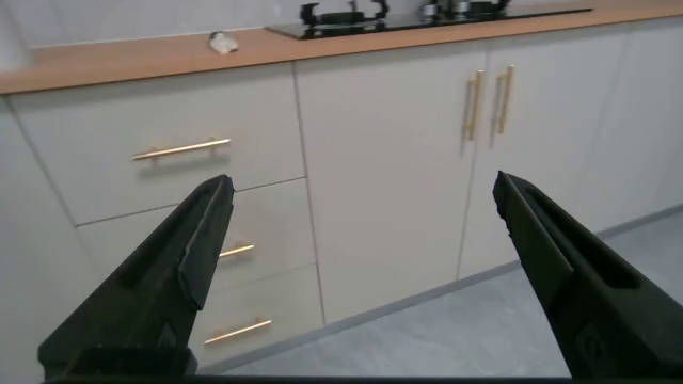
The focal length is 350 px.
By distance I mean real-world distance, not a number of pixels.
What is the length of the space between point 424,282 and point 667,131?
914 mm

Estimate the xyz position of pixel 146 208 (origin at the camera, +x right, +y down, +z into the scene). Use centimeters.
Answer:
(-34.2, 3.1, 61.4)

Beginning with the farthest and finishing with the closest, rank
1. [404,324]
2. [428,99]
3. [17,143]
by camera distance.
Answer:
1. [404,324]
2. [428,99]
3. [17,143]

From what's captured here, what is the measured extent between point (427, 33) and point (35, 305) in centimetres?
87.9

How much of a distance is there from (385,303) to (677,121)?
1.074m

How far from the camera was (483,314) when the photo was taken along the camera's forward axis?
1.030m

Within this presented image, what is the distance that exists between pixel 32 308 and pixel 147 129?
409 mm

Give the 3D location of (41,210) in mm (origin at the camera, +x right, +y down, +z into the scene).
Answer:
(-480, 32, 555)

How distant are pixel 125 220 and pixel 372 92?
50.5 centimetres

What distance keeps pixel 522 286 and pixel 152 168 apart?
1094mm

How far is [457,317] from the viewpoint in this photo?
1022 millimetres

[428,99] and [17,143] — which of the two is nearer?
[17,143]

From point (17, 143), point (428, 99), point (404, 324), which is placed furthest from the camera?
point (404, 324)

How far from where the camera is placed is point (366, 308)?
98.7 cm

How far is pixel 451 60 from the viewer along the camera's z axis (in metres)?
0.696

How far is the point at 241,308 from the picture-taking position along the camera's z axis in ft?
2.644

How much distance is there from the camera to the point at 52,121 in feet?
1.647

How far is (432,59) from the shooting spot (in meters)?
0.680

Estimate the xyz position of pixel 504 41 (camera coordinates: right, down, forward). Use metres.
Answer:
(0.340, -0.311, 0.718)

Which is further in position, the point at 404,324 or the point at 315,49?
the point at 404,324

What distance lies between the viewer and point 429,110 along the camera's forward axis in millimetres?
735

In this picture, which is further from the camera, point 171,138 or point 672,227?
point 672,227

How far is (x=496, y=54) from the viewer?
72.5cm
